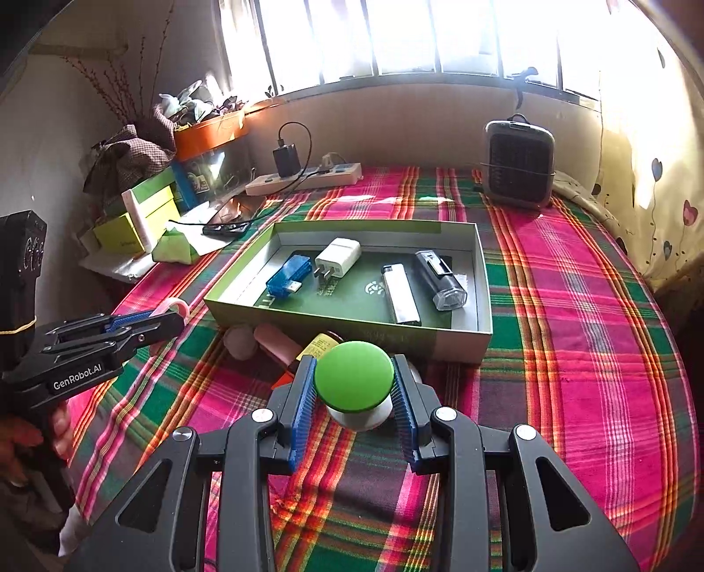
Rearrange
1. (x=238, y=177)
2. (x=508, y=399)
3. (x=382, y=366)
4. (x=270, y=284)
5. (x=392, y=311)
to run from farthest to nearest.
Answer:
(x=238, y=177), (x=270, y=284), (x=392, y=311), (x=508, y=399), (x=382, y=366)

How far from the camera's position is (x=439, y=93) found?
1.441 ft

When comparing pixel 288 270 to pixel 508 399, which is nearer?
pixel 508 399

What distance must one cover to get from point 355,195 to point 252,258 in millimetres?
236

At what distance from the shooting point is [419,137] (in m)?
0.52

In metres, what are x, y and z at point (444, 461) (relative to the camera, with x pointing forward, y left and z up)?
(0.065, -0.027, -0.049)

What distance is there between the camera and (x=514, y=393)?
0.510 ft

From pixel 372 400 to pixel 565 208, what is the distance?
481 mm

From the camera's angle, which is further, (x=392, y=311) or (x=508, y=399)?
(x=392, y=311)

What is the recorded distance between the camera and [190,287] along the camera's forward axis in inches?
12.59

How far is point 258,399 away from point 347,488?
0.09 m

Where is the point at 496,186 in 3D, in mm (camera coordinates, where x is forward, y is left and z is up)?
(351, -225, 169)

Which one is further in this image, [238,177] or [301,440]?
[238,177]

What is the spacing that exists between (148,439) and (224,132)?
2.232 feet

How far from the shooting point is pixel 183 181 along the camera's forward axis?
1.904 ft

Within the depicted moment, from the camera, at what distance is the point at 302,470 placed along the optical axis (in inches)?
5.62

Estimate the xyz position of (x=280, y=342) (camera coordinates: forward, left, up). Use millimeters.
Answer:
(197, 53, -36)

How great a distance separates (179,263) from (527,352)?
0.48m

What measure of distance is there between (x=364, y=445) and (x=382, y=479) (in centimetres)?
2.6

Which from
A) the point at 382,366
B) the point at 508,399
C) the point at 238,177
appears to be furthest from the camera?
the point at 238,177

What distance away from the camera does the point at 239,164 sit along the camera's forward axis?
662mm

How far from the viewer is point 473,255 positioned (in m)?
0.26

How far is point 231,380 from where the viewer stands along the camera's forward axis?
0.663ft
